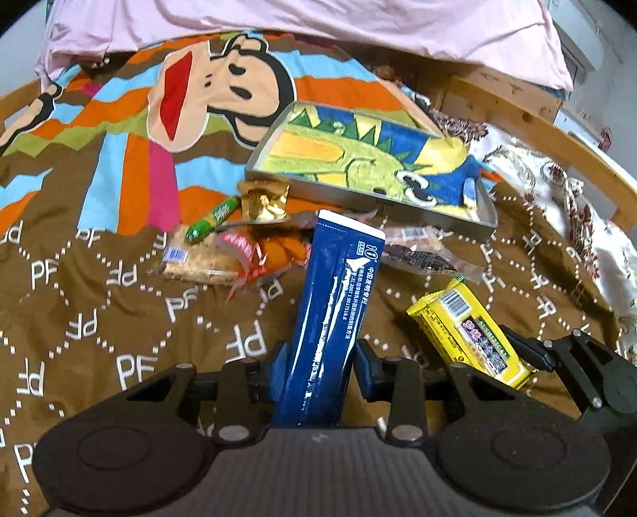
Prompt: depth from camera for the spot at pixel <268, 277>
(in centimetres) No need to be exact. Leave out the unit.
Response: 26

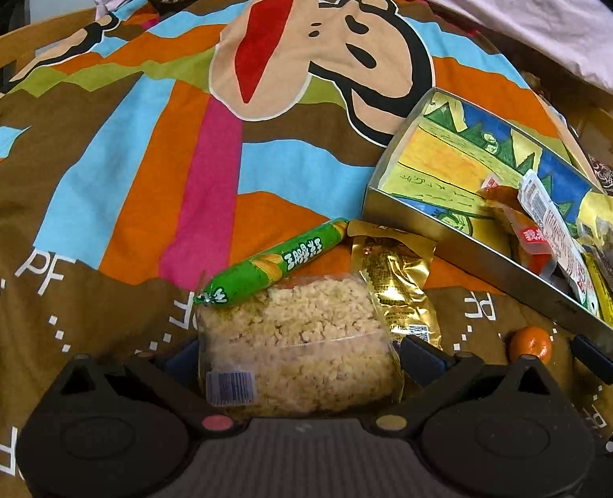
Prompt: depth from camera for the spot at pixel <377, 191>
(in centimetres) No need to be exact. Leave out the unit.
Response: 19

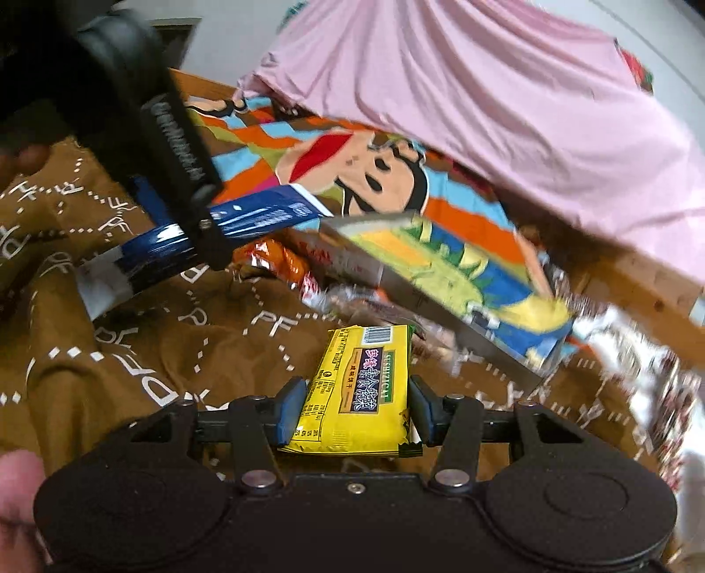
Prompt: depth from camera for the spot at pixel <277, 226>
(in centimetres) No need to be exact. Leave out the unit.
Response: 19

